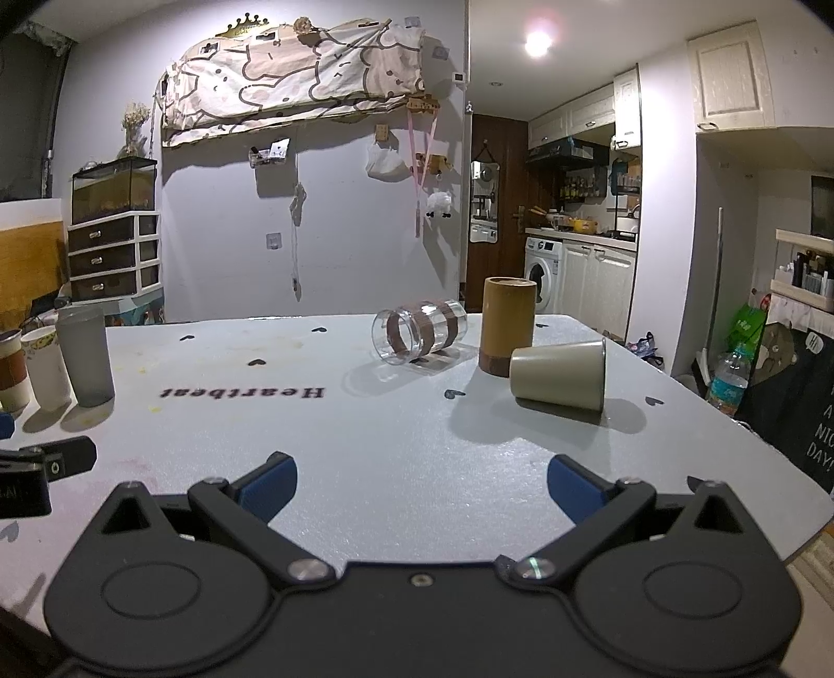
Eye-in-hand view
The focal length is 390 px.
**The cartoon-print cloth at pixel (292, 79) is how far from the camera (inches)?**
38.8 in

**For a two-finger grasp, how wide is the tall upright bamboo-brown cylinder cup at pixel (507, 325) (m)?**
0.067 m

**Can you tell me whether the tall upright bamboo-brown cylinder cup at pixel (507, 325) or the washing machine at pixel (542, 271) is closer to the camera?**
the tall upright bamboo-brown cylinder cup

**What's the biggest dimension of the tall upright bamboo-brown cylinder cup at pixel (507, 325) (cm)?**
12.5 cm

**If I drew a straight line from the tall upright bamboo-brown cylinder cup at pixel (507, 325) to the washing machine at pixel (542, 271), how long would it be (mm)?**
2621 mm

